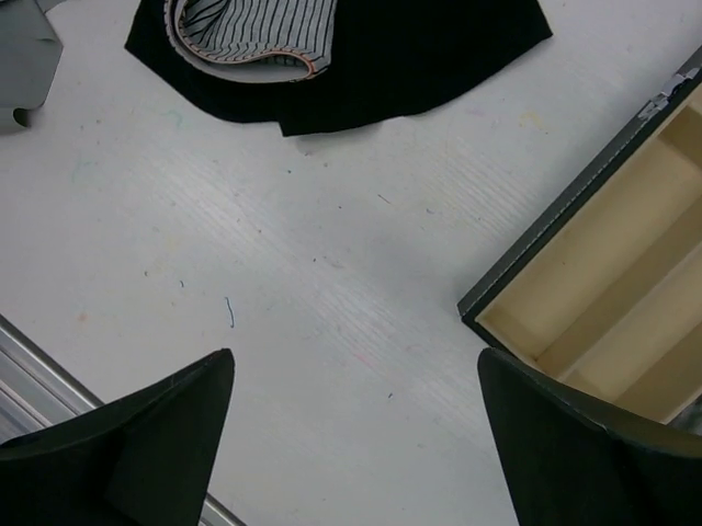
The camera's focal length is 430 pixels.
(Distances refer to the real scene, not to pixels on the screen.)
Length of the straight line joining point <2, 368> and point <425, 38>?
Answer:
Around 42.7 centimeters.
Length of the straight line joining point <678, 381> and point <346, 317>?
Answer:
Around 21.3 centimeters.
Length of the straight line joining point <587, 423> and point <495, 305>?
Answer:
Around 21.1 centimeters.
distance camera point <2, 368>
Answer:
Roughly 36.2 centimeters.
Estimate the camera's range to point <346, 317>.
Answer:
Close to 31.3 centimeters.
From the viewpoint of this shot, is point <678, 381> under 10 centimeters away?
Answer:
No
